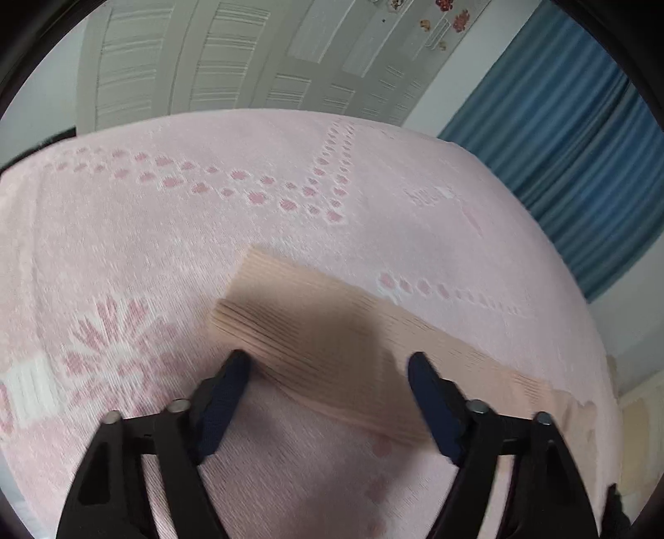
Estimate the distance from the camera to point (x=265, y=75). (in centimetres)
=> That's 83.5 centimetres.
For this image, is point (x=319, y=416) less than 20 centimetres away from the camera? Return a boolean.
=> True
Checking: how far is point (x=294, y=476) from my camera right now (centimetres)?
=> 8.2 centimetres.
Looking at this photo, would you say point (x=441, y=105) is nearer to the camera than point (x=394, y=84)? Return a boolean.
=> False
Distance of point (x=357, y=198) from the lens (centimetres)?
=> Approximately 23.1 centimetres.
